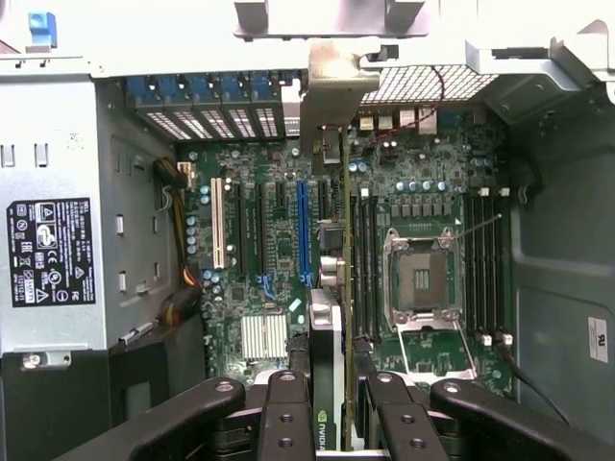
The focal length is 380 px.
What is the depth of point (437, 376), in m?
0.352
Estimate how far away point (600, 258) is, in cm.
26.3
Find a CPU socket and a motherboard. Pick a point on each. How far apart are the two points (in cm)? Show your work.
CPU socket: pixel (421, 280), depth ≈ 37.3 cm
Motherboard: pixel (428, 184), depth ≈ 36.9 cm
Offset across the image ≈ 9.4 cm
Depth offset = 37.3 − 36.9 = 0.4 cm
Distance = √(offset across the image² + depth offset²) = √(9.4² + 0.4²) = 9.4 cm
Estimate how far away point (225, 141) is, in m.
0.370
